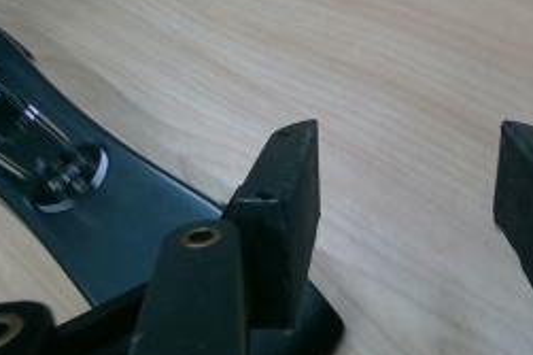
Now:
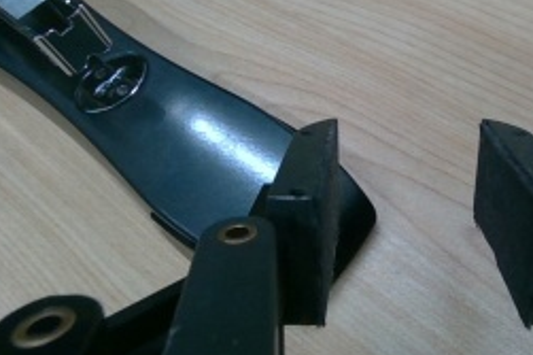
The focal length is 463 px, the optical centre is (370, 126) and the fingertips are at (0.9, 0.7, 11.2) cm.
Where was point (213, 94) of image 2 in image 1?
[178, 189]
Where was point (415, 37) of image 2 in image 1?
[389, 119]
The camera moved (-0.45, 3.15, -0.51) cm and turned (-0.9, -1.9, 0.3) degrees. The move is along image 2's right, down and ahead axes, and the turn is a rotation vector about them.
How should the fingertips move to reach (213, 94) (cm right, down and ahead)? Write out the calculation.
Match in image 1: (178, 189)
Lens distortion: small
Corrected for the turn = (178, 189) rotated by (0.9, 1.9, -0.3) degrees = (196, 182)
Shift in y = 182 - 94 = 88 px
Pixels from centre = 182 - 126 = 56 px
Depth = (focal length * move down - pixels from centre * move ahead) / shift = (463 * 3.15 - 56 * (-0.51)) / 88 = (1458.45 - (-28.56)) / 88 = 1487.01 / 88 = 16.9 cm
Right of the camera = (x - centre x) * depth / focal length = (213 - 370) * 16.9 / 463 = -5.7 cm
Down from the camera = (y - centre y) * depth / focal length = (94 - 126) * 16.9 / 463 = -1.2 cm
From the fingertips = (right, down, depth) - fingertips = (-5.7, -1.2, 16.9) - (0.9, 0.7, 11.2) = (-6.6, -1.9, 5.7) cm
Would closing now pinch that exact spot? no
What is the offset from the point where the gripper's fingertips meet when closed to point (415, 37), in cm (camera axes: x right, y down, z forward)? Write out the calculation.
Match in image 1: (389, 119)
Lens distortion: small
Corrected for the turn = (389, 119) rotated by (0.9, 1.9, -0.3) degrees = (404, 112)
Shift in y = 112 - 37 = 75 px
Pixels from centre = 112 - 126 = -14 px
Depth = (focal length * move down - pixels from centre * move ahead) / shift = (463 * 3.15 - (-14) * (-0.51)) / 75 = (1458.45 - 7.14) / 75 = 1451.31 / 75 = 19.4 cm
Right of the camera = (x - centre x) * depth / focal length = (415 - 370) * 19.4 / 463 = 1.9 cm
Down from the camera = (y - centre y) * depth / focal length = (37 - 126) * 19.4 / 463 = -3.7 cm
From the fingertips = (right, down, depth) - fingertips = (1.9, -3.7, 19.4) - (0.9, 0.7, 11.2) = (1.0, -4.4, 8.2) cm
Would closing now pinch that exact spot? no
